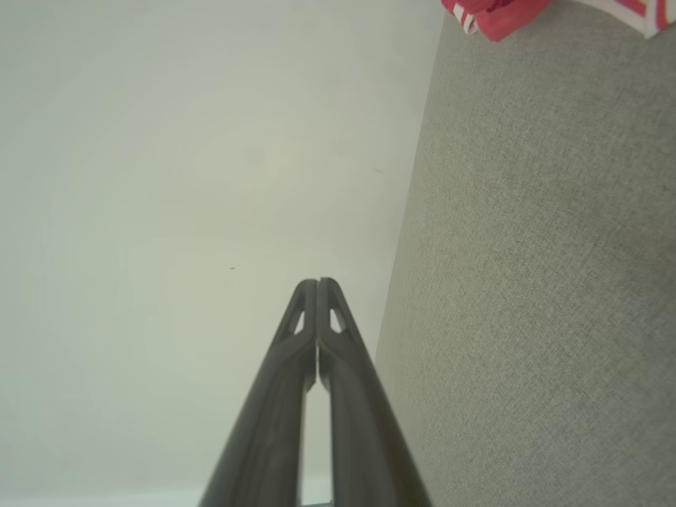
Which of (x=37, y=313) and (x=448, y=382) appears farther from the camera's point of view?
(x=37, y=313)

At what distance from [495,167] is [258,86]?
0.37 metres

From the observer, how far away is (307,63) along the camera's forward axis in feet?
1.55

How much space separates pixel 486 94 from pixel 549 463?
22.8 centimetres

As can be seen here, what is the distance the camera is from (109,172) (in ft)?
1.64

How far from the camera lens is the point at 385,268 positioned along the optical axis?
2.088 feet

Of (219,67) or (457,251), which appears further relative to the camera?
(219,67)

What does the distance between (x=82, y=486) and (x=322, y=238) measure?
0.77m

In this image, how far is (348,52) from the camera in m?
0.47

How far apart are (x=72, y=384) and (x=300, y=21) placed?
2.424ft

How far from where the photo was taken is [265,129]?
0.51m

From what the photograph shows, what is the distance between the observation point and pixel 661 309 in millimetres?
120

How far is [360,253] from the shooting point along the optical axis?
24.37 inches

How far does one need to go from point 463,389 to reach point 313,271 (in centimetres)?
40.7

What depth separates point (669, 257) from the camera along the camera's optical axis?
11.8 cm

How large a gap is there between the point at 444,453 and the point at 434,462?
2.5 centimetres

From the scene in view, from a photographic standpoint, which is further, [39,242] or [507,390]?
[39,242]

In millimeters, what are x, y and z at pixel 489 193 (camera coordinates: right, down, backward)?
(99, -39, -231)

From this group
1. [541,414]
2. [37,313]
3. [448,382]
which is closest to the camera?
[541,414]

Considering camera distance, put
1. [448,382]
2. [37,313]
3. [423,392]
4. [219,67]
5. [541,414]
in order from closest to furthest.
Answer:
[541,414], [448,382], [423,392], [219,67], [37,313]

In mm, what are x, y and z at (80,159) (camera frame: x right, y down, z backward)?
(-366, -134, -484)

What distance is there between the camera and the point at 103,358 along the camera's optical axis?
61.4cm

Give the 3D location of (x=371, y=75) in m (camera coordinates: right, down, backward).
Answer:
(0.045, -0.239, -0.483)
